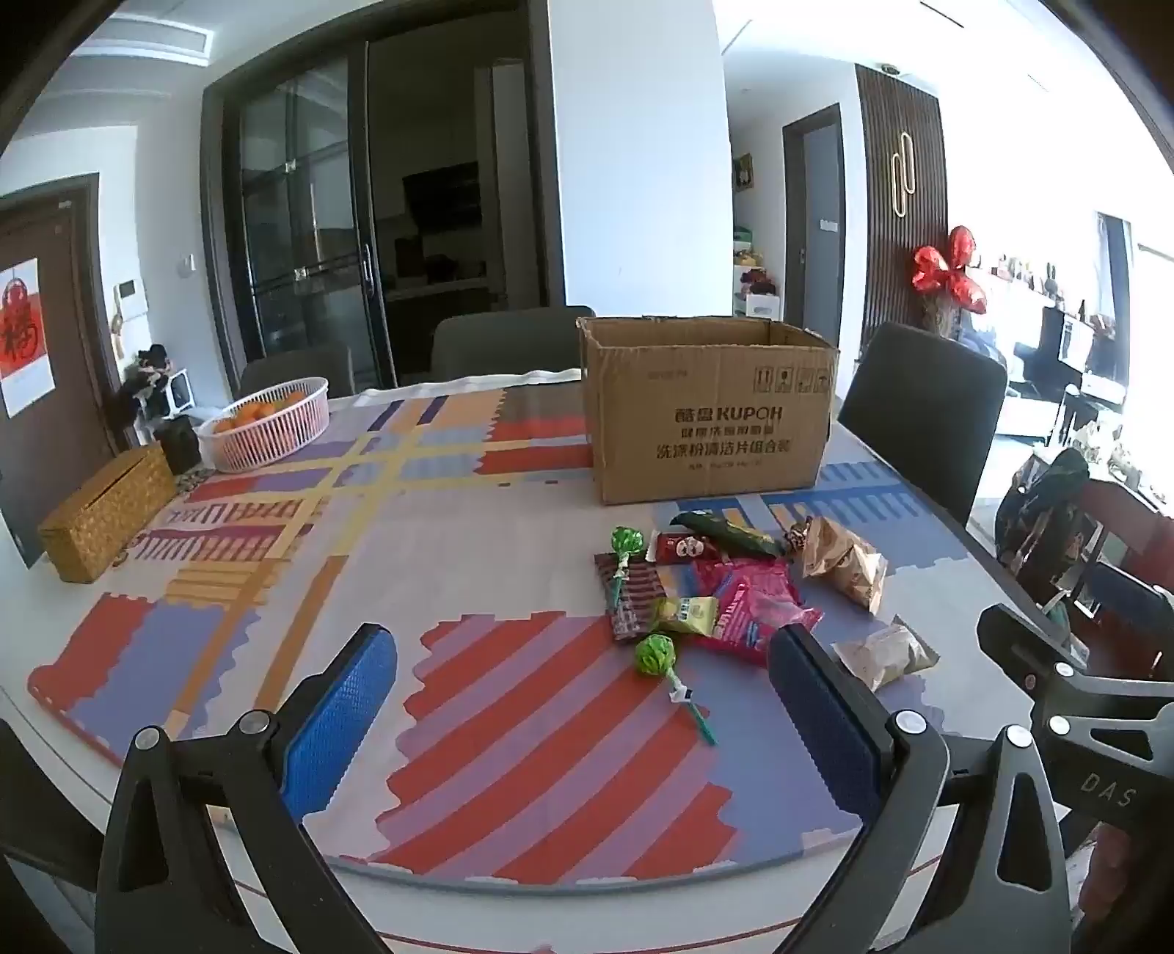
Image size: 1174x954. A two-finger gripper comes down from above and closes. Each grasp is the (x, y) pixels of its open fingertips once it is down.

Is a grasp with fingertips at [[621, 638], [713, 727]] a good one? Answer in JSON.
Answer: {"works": true}

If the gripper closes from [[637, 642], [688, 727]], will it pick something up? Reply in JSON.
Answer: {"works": true}

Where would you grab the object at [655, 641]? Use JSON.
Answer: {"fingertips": [[627, 684], [688, 658]]}

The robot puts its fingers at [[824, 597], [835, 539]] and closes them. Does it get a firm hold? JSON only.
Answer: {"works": true}

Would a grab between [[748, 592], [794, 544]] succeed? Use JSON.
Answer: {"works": false, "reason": "finger_hits_object"}

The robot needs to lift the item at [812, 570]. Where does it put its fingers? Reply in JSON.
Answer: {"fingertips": [[836, 604], [878, 550]]}

